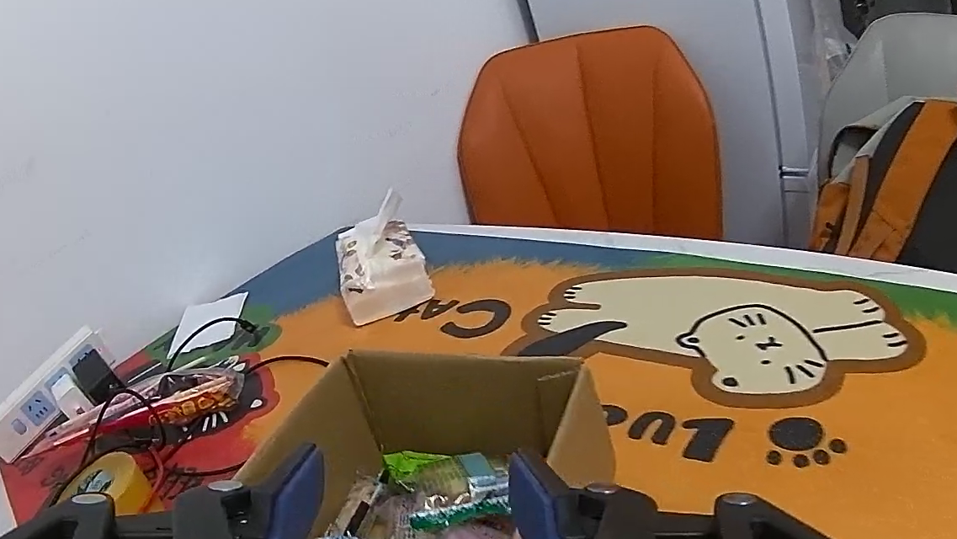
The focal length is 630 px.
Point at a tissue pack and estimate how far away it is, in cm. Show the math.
Location: (381, 274)
Edges: (339, 275), (416, 243)
Size in pixels = √((416 - 339)² + (275 - 243)²) = 83 px
True size ≈ 8.7 cm
Depth = focal length · true size / size in pixels = 630 · 8.7 / 83 = 66.0 cm
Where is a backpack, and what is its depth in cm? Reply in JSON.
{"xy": [941, 190], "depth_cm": 54.9}
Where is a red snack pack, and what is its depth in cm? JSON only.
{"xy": [188, 402], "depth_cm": 55.7}
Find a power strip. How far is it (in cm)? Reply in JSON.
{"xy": [44, 404], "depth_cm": 62.5}
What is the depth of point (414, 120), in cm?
105.5
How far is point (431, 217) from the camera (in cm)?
111.6
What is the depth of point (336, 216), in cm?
98.2
